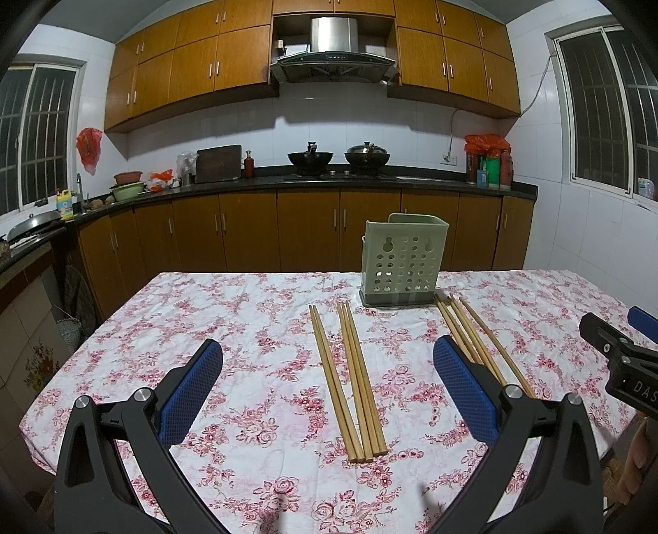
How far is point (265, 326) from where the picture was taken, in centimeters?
36.6cm

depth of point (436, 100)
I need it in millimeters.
1633mm

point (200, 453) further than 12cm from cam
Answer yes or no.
yes

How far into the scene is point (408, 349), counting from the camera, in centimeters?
31.4cm

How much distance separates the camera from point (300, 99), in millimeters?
1741mm

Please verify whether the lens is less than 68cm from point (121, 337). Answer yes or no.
yes

